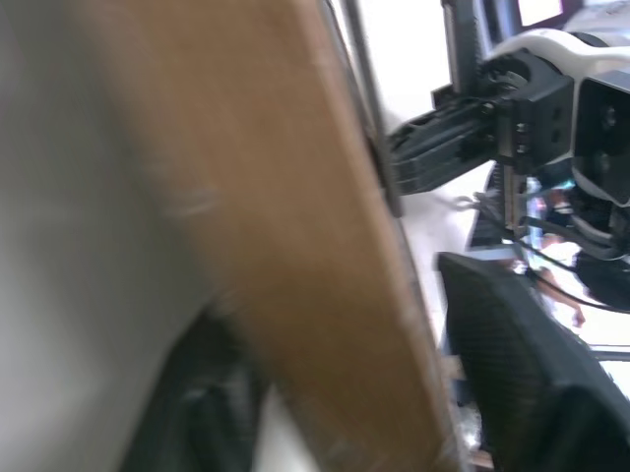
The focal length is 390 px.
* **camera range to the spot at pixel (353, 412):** 65 millimeters
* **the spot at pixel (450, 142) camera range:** 164 millimeters
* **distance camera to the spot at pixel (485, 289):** 68 millimeters
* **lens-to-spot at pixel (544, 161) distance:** 170 millimeters
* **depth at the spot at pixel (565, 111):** 161 millimeters
